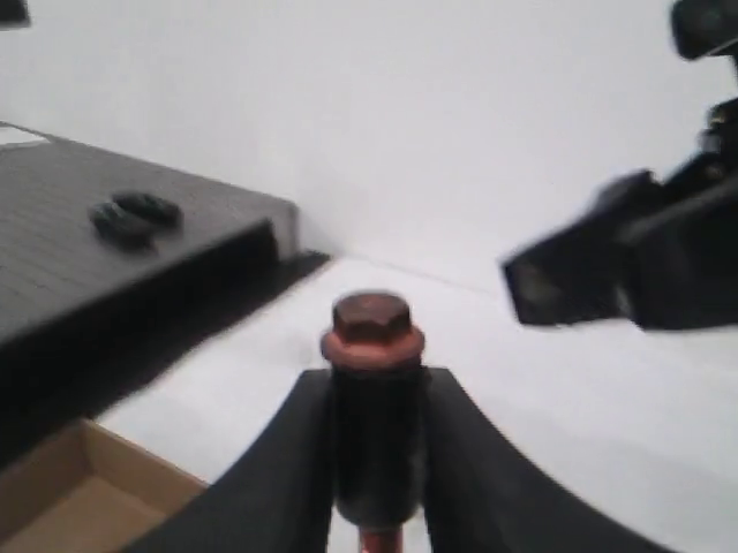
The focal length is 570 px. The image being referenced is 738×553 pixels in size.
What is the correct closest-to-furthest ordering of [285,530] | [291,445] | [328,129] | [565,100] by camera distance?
[285,530] < [291,445] < [565,100] < [328,129]

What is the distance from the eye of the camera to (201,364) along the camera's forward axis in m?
0.584

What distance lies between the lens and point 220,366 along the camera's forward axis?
583 millimetres

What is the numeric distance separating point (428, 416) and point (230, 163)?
764mm

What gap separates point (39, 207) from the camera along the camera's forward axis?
2.533ft

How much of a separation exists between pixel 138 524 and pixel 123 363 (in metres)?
0.212

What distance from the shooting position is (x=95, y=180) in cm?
86.6

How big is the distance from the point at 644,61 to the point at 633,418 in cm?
31.8

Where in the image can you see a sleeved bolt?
(370, 327)

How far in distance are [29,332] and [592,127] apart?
554mm

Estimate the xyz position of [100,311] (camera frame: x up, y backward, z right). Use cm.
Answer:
(-6.0, -57.4, -26.9)

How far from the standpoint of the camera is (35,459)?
0.408 metres

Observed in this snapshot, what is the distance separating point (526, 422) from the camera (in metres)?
0.521

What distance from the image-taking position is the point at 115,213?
2.375 ft

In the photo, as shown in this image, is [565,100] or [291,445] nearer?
[291,445]

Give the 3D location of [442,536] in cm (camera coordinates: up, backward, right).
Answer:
(-4.6, -9.2, 1.2)

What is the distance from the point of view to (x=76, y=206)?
0.777 meters

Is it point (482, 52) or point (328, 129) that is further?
point (328, 129)
